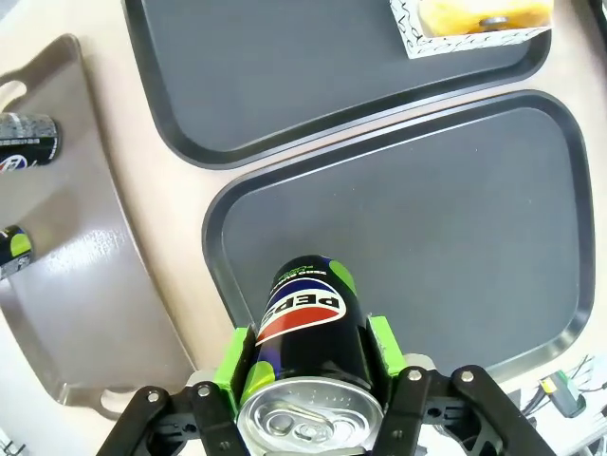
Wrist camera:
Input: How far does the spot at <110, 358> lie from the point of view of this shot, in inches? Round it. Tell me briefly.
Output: Depth: 13 in.
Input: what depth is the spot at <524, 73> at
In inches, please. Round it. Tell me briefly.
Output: Looks like 9 in.
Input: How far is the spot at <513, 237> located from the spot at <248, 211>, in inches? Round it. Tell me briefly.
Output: Just about 9 in.
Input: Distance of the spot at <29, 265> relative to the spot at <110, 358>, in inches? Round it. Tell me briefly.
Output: Roughly 6 in in a straight line.
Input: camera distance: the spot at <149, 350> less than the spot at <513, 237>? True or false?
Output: false
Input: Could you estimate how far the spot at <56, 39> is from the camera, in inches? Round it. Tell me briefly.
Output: Depth: 8 in.
